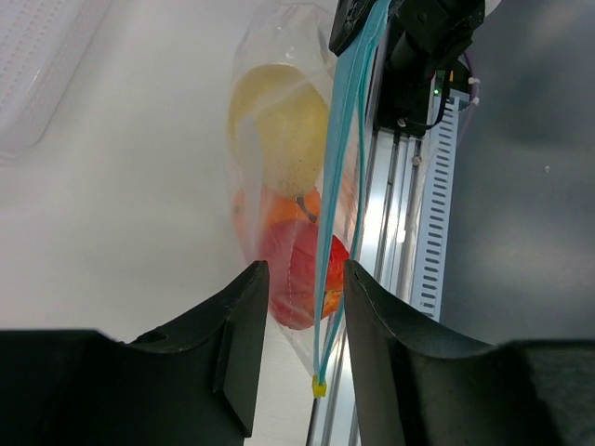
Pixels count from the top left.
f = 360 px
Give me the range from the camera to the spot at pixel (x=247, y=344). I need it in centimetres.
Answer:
Close to 9.7 centimetres.
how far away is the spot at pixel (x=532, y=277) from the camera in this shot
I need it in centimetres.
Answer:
Estimated at 46.3 centimetres.
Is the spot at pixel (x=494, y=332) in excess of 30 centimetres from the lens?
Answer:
Yes
